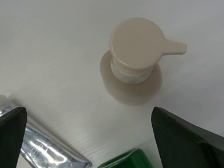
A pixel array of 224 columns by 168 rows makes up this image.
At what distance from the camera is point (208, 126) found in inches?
14.99

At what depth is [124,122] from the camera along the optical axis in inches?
15.21

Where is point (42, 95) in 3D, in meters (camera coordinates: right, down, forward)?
(-0.128, 0.021, 0.400)

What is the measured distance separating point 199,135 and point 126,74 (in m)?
0.14

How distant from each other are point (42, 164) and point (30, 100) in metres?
0.12

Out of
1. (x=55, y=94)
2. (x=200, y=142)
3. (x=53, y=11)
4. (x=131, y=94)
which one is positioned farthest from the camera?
(x=53, y=11)

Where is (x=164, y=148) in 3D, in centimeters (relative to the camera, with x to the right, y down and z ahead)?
(2.9, 3.6, 12.9)

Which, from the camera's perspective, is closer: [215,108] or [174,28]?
[215,108]

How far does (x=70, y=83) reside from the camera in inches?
15.84

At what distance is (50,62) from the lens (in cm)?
41.1

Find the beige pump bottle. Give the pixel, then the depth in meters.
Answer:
(137,52), 0.194 meters

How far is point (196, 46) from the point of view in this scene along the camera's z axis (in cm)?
40.7

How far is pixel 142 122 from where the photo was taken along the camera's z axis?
38.5 centimetres

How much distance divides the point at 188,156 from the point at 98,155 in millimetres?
298

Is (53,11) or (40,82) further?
(53,11)

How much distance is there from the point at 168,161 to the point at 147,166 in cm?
22.7

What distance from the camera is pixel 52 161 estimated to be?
36.1 centimetres

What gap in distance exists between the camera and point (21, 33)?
1.395ft
